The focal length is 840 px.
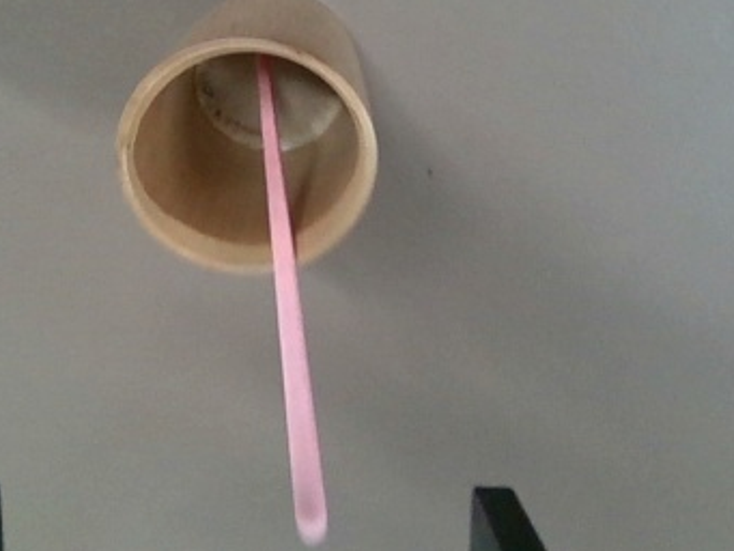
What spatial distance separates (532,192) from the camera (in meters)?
0.401

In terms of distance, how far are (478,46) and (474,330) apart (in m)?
0.144

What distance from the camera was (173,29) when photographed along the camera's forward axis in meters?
0.358

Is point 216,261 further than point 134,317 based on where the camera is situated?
No

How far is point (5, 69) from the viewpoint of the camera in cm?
36.1

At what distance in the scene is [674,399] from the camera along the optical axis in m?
0.456

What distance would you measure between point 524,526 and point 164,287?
30.6 centimetres

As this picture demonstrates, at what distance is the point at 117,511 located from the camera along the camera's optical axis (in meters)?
0.474

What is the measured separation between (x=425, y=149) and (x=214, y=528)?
0.251 meters

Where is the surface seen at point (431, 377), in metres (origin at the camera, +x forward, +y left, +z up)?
(0.444, -0.033, -0.052)

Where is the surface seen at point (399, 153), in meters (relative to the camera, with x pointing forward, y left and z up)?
(0.390, -0.015, 0.057)

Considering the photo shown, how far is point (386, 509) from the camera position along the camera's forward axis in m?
0.481

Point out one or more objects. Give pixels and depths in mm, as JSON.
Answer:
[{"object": "chopstick", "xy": [289, 311], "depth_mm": 260}]

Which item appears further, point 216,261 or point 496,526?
point 216,261

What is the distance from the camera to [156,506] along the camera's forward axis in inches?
18.66

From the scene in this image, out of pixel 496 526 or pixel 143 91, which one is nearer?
pixel 496 526

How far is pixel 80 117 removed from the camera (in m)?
0.373

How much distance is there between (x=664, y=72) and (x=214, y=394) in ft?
0.894
